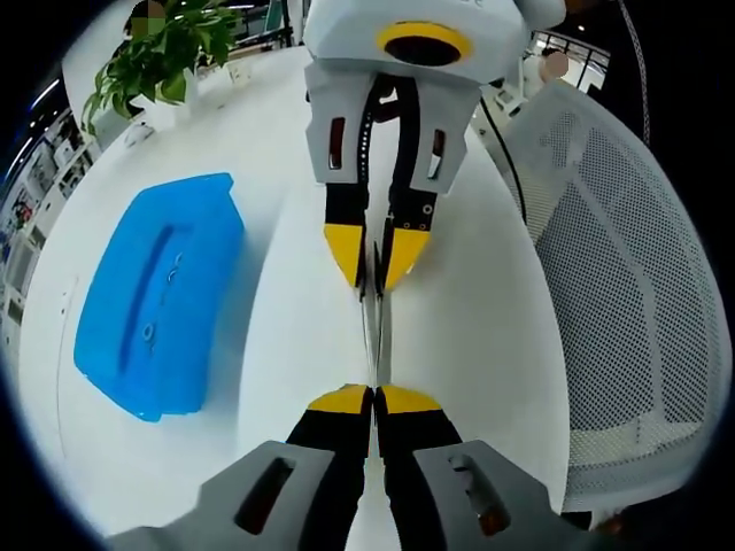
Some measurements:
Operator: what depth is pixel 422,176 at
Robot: Approximately 112 millimetres.
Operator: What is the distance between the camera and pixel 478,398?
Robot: Approximately 128 millimetres.
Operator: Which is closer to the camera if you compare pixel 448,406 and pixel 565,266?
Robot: Pixel 448,406.
